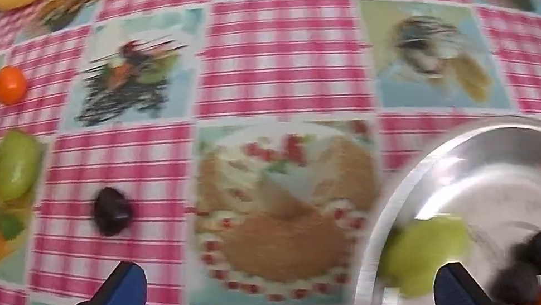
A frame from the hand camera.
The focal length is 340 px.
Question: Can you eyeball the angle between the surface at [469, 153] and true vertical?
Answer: 33 deg

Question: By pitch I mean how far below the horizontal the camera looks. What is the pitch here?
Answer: 63 deg

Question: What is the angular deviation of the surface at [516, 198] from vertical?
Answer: 85 deg

